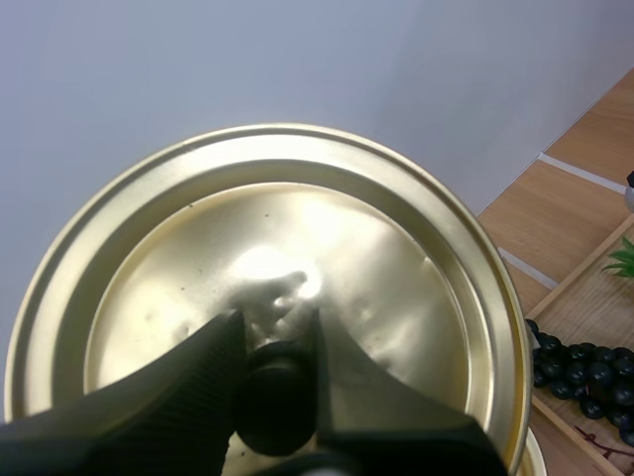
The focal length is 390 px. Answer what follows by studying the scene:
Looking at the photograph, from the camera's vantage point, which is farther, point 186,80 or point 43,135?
point 186,80

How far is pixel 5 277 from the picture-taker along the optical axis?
24.5 centimetres

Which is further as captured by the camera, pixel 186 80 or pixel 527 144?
pixel 527 144

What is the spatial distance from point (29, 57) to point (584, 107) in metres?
0.677

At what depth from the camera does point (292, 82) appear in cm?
29.3

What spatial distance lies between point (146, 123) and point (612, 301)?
0.496 metres

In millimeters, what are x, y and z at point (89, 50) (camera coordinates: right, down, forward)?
(-130, -103, 211)

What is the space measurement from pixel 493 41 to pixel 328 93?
205 millimetres

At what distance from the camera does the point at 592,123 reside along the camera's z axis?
1.875ft

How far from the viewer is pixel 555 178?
548 millimetres

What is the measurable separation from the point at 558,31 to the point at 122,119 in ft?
1.570

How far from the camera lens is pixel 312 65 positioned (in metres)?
0.295

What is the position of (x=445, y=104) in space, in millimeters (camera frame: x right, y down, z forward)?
(128, -139, 404)

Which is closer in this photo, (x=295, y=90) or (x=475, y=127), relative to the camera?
(x=295, y=90)

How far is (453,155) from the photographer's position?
0.458 metres

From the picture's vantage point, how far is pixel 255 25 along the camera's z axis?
10.04 inches

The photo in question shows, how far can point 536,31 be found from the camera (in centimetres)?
42.2
